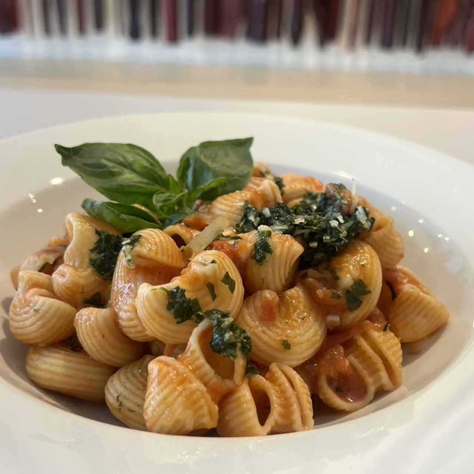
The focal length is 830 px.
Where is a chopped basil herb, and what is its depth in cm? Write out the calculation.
Pixel: (313, 222)
Edge pixels: (239, 222), (373, 223)
Size in pixels = √((373 - 239)² + (223 - 222)²) = 134 px
True size ≈ 4.3 cm
Distance = focal length × true size / size in pixels = 830 × 4.3 / 134 = 26.6 cm
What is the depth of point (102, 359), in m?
0.257
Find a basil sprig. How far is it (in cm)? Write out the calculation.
Pixel: (153, 180)
Edge pixels: (63, 165), (251, 173)
Size in pixels = √((251 - 63)² + (173 - 165)²) = 188 px
True size ≈ 6.6 cm
Distance = focal length × true size / size in pixels = 830 × 6.6 / 188 = 29.1 cm
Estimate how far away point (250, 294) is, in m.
0.264
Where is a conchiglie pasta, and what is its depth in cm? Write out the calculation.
Pixel: (142, 273)
Edge pixels: (121, 329), (162, 232)
Size in pixels = √((162 - 121)² + (329 - 232)²) = 105 px
True size ≈ 3.3 cm
Distance = focal length × true size / size in pixels = 830 × 3.3 / 105 = 26.1 cm
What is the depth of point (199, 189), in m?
0.291
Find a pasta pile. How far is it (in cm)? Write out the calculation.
Pixel: (225, 313)
Edge pixels: (13, 329), (434, 296)
Size in pixels = √((434 - 13)² + (329 - 296)²) = 422 px
True size ≈ 13.2 cm
Distance = focal length × true size / size in pixels = 830 × 13.2 / 422 = 26.0 cm
